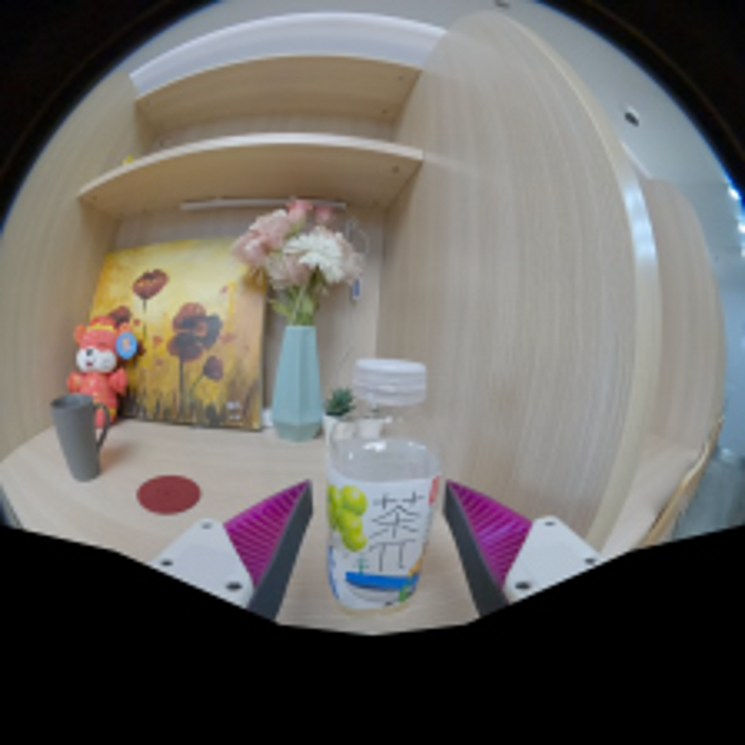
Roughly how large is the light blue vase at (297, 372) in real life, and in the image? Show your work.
True span ≈ 19.5 cm
Endpoints: (297, 327), (297, 440)
Span in the image = 440 - 327 = 113 px
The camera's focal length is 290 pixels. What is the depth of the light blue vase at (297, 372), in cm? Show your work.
Depth = focal length × true span / span in the image = 290 × 19.5 / 113 = 50.0 cm
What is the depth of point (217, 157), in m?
0.338
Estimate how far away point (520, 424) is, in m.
0.192
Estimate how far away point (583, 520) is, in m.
0.117
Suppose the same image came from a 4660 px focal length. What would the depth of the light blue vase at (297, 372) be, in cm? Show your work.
Depth = focal length × true span / span in the image = 4660 × 19.5 / 113 = 804.2 cm
